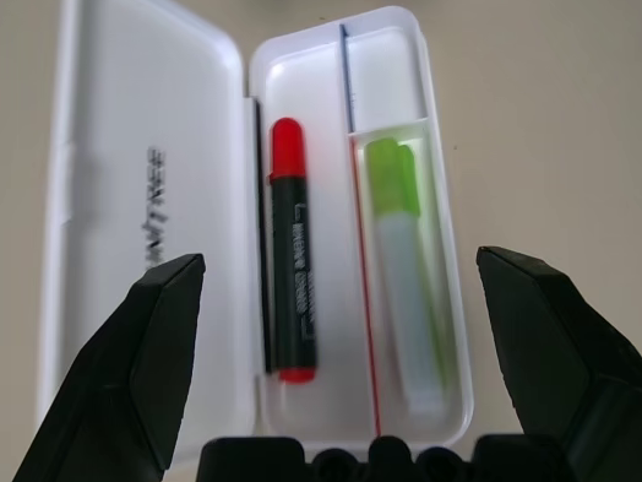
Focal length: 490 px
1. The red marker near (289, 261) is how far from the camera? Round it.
21 cm.
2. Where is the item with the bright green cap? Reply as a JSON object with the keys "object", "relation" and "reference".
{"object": "item with bright green cap", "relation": "in", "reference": "open white case"}
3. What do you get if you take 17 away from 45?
28
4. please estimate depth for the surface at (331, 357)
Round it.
20 cm.
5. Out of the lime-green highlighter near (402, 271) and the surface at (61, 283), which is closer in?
The surface at (61, 283).
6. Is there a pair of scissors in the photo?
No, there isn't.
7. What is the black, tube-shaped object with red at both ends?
A marker pen
